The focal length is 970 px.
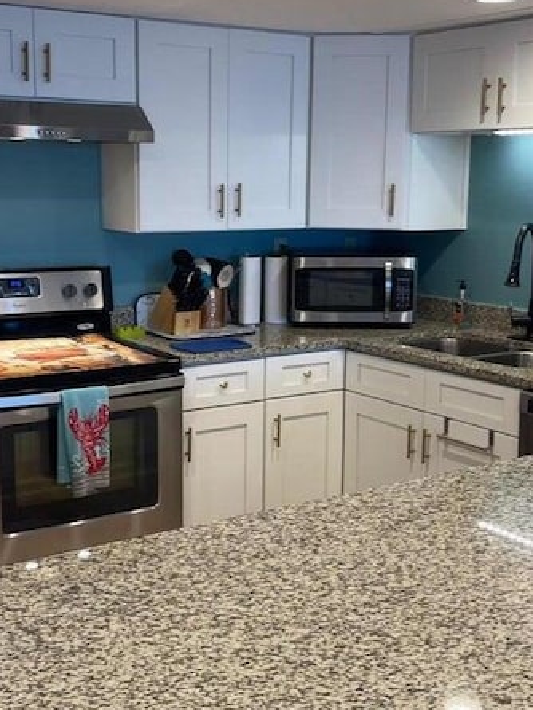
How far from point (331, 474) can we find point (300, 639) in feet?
8.78

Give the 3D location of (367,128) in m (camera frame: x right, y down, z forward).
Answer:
(0.42, -0.93, 3.96)

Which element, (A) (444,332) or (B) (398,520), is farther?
(A) (444,332)

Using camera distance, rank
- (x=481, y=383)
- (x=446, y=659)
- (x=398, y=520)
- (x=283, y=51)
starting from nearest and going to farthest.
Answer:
1. (x=446, y=659)
2. (x=398, y=520)
3. (x=481, y=383)
4. (x=283, y=51)

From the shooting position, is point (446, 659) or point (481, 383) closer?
point (446, 659)

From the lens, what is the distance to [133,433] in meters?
3.40

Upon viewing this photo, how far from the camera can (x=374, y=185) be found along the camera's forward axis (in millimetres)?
4000

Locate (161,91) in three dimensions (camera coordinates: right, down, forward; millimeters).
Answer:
(-394, -995, 3661)

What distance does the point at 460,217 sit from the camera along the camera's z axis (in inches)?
163

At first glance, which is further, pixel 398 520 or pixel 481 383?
pixel 481 383

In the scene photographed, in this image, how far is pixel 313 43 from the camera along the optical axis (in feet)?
12.9

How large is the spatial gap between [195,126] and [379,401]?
1284 millimetres

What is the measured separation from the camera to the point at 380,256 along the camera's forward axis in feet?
13.4

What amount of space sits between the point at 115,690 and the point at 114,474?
7.31 feet

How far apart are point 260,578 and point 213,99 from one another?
2.64 metres

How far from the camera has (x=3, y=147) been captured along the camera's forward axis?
145 inches

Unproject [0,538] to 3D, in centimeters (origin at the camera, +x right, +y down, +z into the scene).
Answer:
(-86, 60, 316)

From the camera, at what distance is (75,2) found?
3.29 metres

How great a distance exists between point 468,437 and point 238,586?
2017mm

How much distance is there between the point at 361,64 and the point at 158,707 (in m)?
3.24

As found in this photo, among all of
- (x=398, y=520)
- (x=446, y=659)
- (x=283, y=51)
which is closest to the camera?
(x=446, y=659)

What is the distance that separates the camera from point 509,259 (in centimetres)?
401

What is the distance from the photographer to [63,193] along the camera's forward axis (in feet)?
12.6
